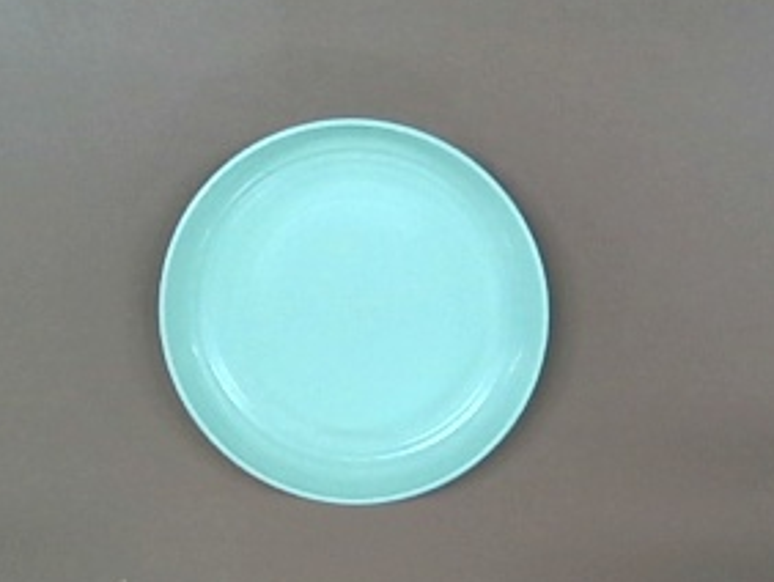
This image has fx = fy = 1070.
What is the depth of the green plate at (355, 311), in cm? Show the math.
Real size ≈ 20.1 cm
Opposite edges: (157, 311), (550, 311)
Size in pixels = 550 − 157 = 393 px
Distance = focal length × real size ÷ size in pixels = 1070 × 20.1 ÷ 393 = 54.7 cm
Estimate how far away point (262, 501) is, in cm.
58.6
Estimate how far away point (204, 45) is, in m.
0.541
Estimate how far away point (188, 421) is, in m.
0.577
